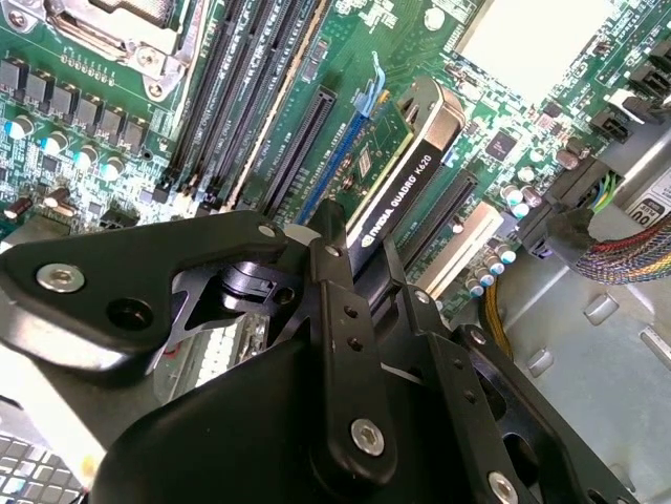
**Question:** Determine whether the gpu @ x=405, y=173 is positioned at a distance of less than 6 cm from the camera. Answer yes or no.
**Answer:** no

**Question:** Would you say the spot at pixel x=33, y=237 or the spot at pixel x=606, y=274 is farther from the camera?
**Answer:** the spot at pixel x=33, y=237

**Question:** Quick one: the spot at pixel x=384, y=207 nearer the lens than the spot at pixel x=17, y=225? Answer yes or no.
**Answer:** yes

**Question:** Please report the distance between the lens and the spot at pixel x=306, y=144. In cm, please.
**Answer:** 19.6 cm

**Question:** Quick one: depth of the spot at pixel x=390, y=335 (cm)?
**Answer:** 11.5 cm

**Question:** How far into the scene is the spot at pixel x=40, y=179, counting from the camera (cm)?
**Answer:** 20.4 cm

